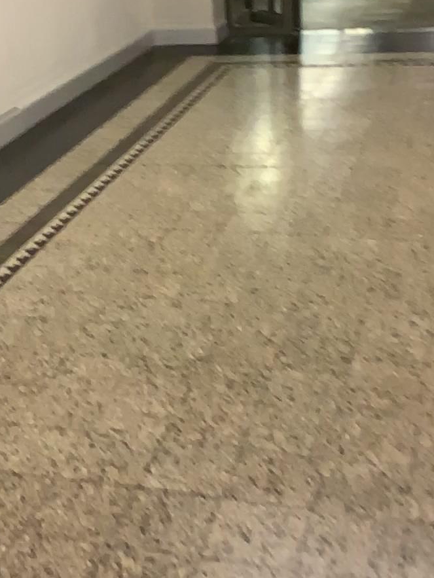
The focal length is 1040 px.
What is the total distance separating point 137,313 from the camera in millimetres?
3229

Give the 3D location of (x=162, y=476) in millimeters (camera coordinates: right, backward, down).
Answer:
(-128, -2435, 426)

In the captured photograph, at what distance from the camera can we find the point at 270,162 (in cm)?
450

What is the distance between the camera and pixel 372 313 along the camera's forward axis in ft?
10.4

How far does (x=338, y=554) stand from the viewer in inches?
85.1

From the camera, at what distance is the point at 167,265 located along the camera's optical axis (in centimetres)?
356

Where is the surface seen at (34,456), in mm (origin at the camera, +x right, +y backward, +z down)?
(-440, -2529, 401)

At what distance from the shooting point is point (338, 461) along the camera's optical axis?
2.46 meters

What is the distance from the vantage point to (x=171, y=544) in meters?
2.21

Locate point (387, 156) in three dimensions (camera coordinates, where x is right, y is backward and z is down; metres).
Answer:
(0.74, -4.50, -0.57)

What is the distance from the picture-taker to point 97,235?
151 inches

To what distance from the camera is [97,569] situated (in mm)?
2149
